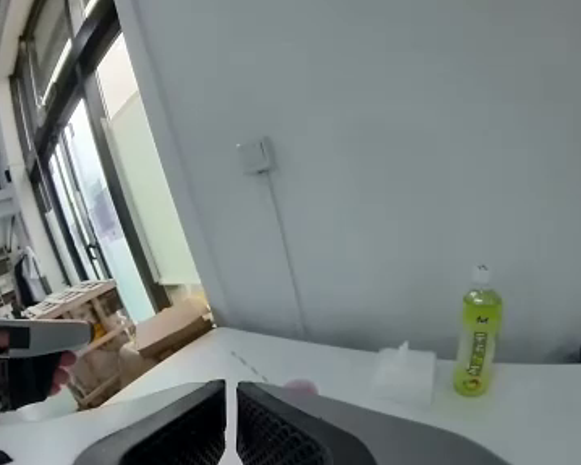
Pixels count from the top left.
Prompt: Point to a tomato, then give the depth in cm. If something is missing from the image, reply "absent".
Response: absent

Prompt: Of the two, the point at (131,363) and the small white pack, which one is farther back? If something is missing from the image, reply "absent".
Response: The point at (131,363), I'd say.

